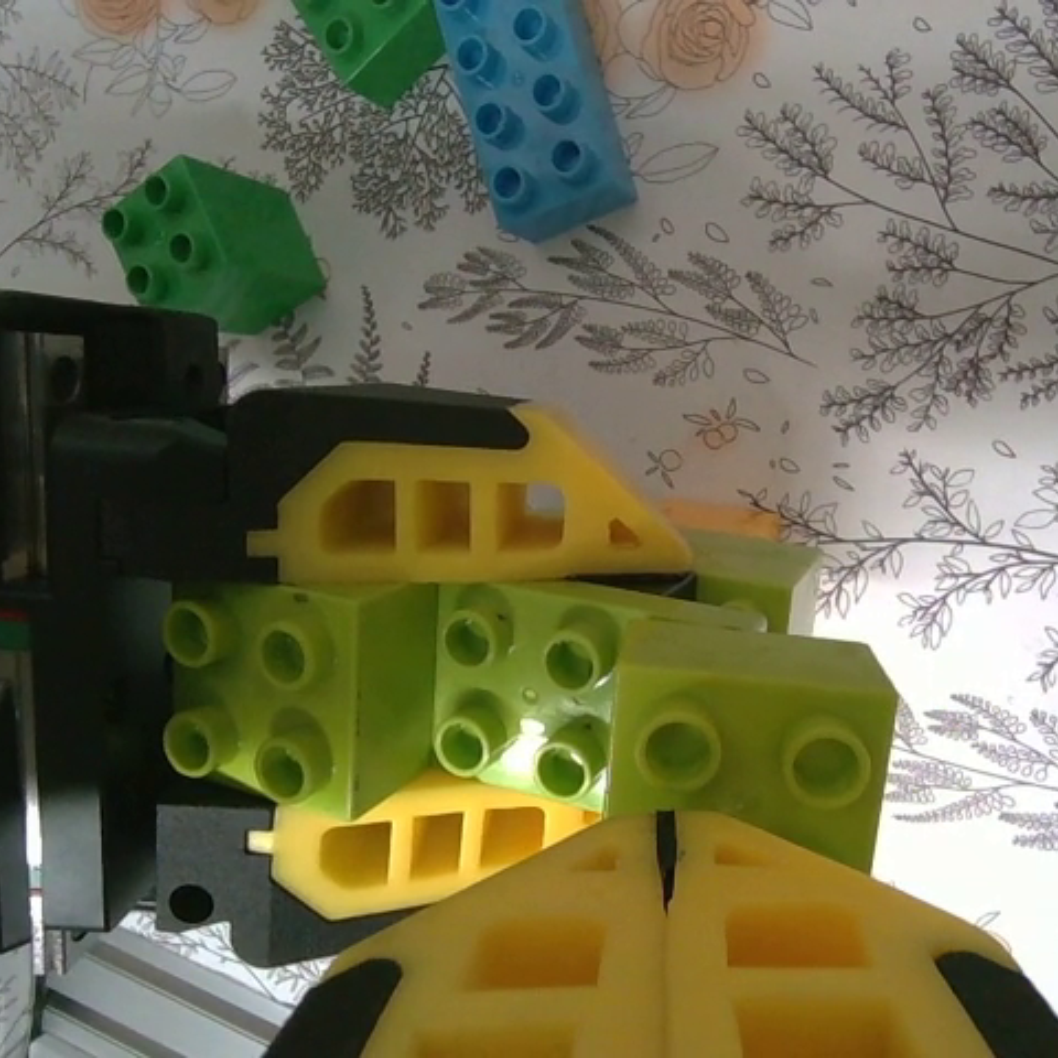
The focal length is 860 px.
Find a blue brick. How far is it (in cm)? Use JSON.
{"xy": [527, 102], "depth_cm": 20.4}
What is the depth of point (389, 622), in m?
0.12
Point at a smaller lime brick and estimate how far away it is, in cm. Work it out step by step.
Location: (759, 739)
Opposite edges: (612, 718), (887, 761)
Size in the image = sqrt((887 - 612)^2 + (761 - 718)^2) = 278 px
Physical size: about 3.1 cm
Distance from the camera = focal length * physical size / size in the image = 860 * 3.1 / 278 = 9.6 cm
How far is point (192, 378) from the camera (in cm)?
13.9
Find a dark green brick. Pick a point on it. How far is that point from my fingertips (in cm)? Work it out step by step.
Where the fingertips would meet: at (665, 856), depth: about 9.3 cm
Dark green brick: at (208, 241), depth: about 21.5 cm
Ahead = object depth - fingertip depth = 21.5 - 9.3 = 12.2 cm
Right of the fingertips: about -11.3 cm
Down from the fingertips: about -10.8 cm
Straight-line distance = sqrt(ahead^2 + right^2 + down^2) = sqrt(12.2^2 + (-11.3)^2 + (-10.8)^2) = 19.8 cm
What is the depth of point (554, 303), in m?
0.23
